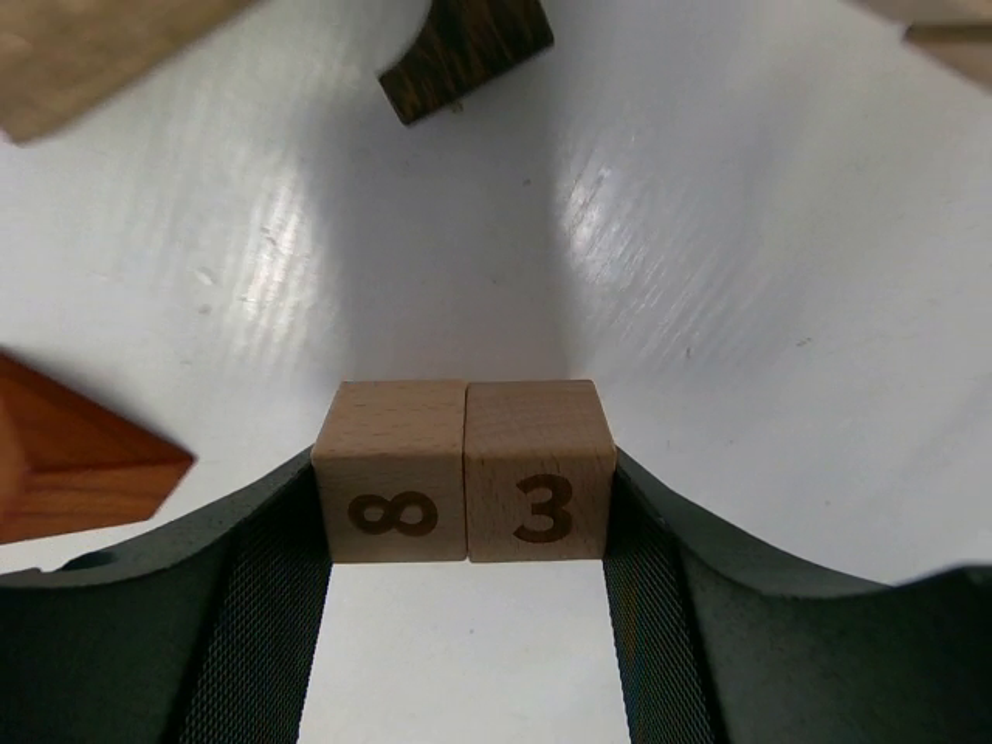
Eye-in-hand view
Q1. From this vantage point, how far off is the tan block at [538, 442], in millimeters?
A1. 120

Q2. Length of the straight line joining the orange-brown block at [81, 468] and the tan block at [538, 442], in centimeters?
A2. 11.2

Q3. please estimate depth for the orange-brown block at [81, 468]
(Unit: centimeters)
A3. 14.5

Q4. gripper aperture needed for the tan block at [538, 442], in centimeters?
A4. 2.9

